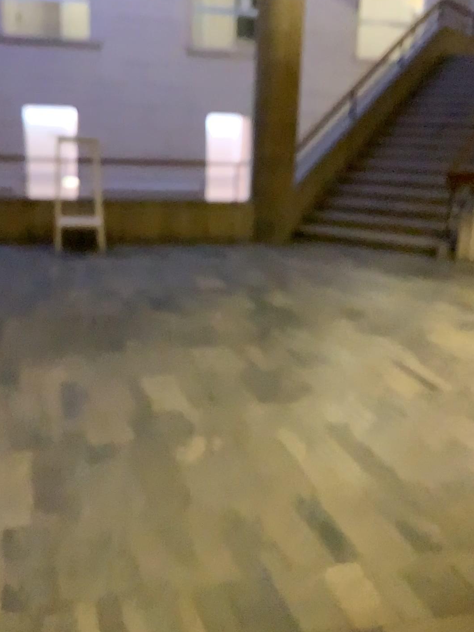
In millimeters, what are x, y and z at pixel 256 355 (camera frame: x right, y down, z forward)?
(120, 246, 4512)

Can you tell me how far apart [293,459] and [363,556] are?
0.74m

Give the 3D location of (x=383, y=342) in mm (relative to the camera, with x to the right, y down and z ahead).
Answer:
(977, 176, 4849)

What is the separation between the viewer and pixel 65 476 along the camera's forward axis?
2893mm

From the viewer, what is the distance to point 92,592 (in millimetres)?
2194

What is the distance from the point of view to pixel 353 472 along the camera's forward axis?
9.93 ft

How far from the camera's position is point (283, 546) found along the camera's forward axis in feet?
8.08

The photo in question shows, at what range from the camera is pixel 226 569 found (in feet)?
7.62

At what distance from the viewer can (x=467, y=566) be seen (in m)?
2.40

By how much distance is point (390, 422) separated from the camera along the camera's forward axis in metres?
3.56

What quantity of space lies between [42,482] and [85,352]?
1.65m

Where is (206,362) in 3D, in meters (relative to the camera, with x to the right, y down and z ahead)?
(-0.18, 0.28, 4.34)

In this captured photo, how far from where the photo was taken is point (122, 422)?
3.43 meters

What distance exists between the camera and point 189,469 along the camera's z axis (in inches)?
118
